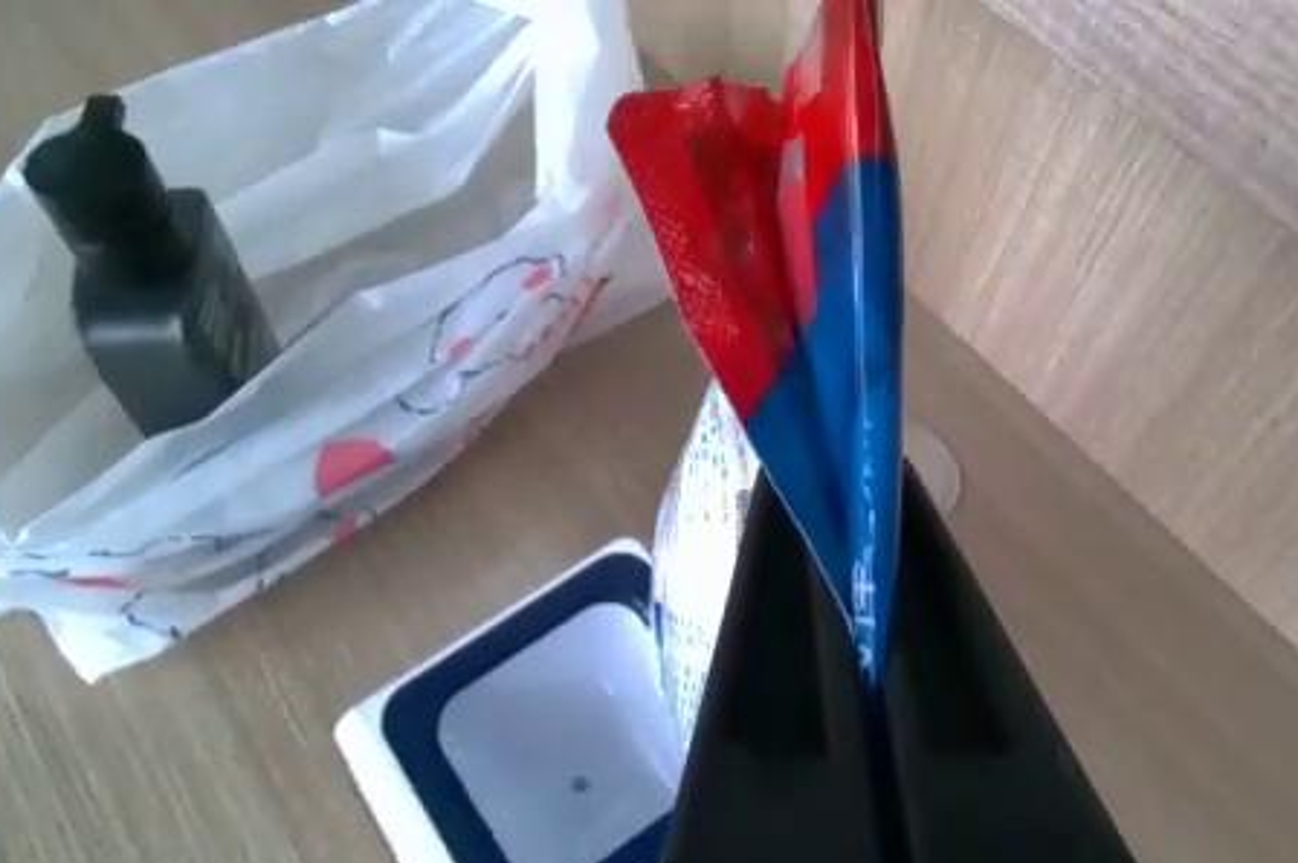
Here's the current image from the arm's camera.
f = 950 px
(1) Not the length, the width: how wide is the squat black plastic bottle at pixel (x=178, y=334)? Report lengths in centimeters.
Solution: Roughly 4.8 cm
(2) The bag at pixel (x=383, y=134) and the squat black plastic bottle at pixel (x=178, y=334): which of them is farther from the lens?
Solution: The bag
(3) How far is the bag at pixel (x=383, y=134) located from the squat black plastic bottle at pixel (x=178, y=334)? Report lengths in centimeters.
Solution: Roughly 17.5 cm
